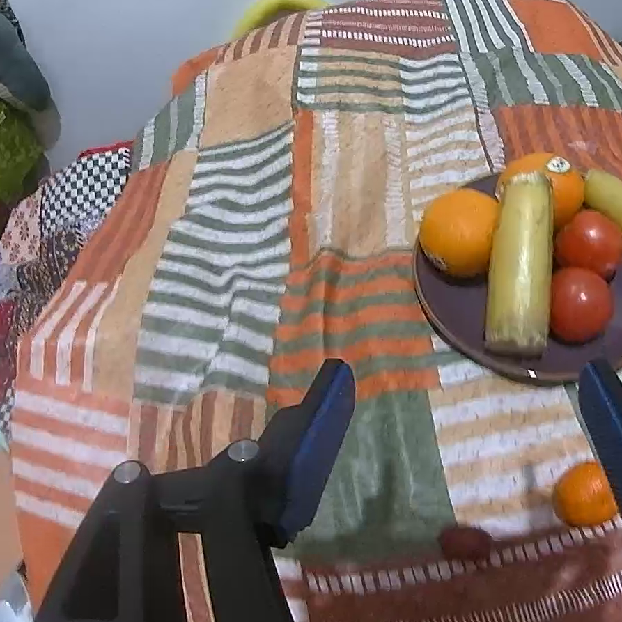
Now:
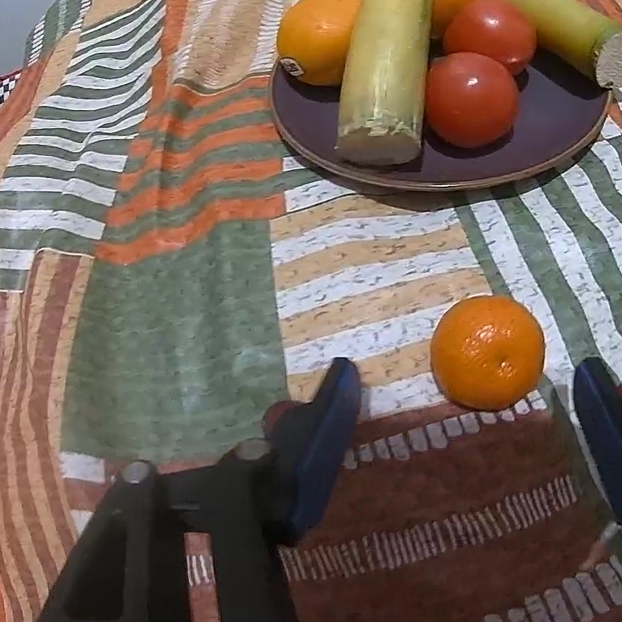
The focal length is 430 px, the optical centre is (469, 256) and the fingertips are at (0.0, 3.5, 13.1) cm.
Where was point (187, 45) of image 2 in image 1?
[325, 209]
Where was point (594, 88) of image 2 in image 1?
out of view
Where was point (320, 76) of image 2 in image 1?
[462, 272]
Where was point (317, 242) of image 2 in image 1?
[469, 413]
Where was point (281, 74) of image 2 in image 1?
[422, 260]
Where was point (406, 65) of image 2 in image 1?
[539, 288]
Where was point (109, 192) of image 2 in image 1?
[267, 340]
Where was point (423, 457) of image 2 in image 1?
[547, 558]
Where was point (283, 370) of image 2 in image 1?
[449, 503]
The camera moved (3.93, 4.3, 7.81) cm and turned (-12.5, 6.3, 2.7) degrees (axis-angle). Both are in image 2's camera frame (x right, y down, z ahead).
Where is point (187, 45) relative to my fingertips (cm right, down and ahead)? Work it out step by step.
In image 1: (325, 209)
Lens distortion: too large to triangulate
Depth by eye ≈ 21.3 cm
Right of the camera ≈ -18.7 cm
Down from the camera ≈ -14.0 cm
From the fingertips = (right, down, depth) - fingertips = (-18.7, -14.0, 21.3) - (0.0, 3.5, 13.1) = (-18.7, -17.5, 8.2) cm
Would closing now pinch that exact spot? no
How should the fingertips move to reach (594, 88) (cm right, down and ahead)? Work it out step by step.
In image 1: out of view, so can't triangulate
Depth by eye ≈ 21.9 cm
Right of the camera ≈ 7.0 cm
Down from the camera ≈ -9.3 cm
From the fingertips = (right, down, depth) - fingertips = (7.0, -9.3, 21.9) - (0.0, 3.5, 13.1) = (7.0, -12.8, 8.8) cm
Would closing now pinch that exact spot? no
